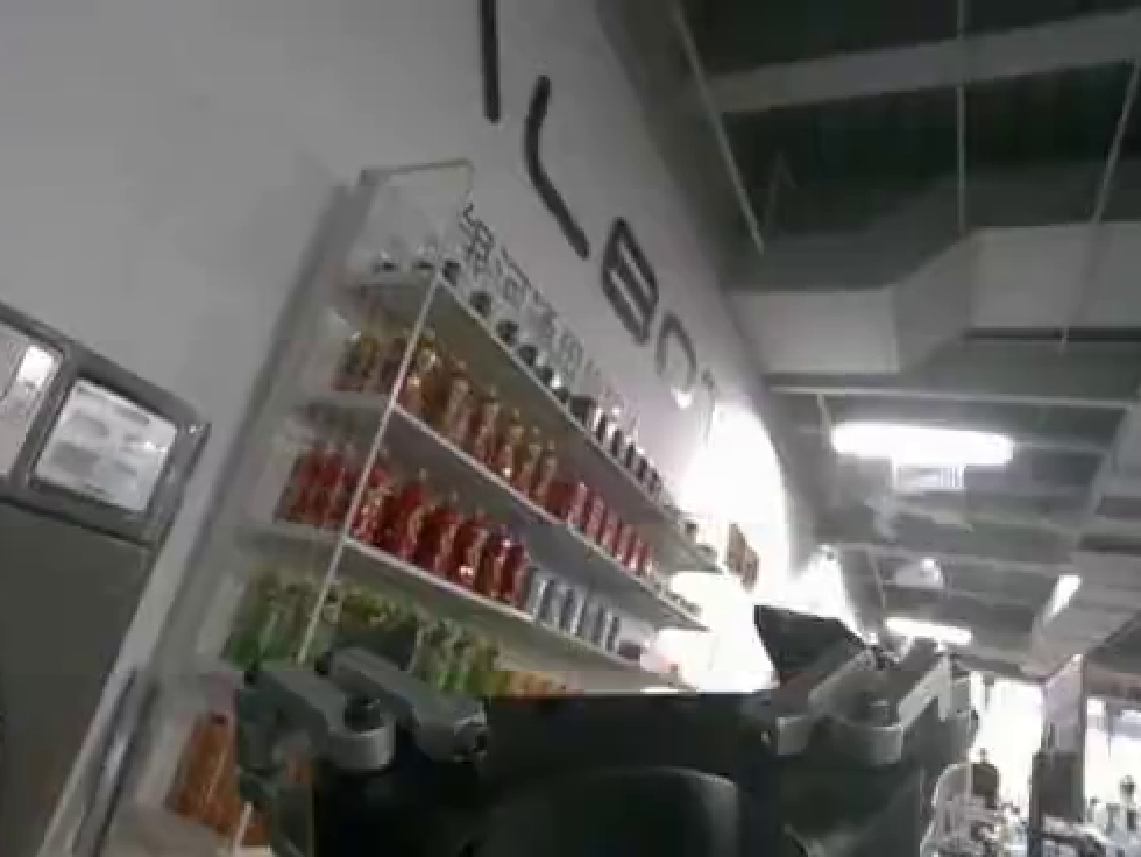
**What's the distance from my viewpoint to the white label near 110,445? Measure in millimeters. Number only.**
648

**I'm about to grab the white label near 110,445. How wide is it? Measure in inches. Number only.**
4.0

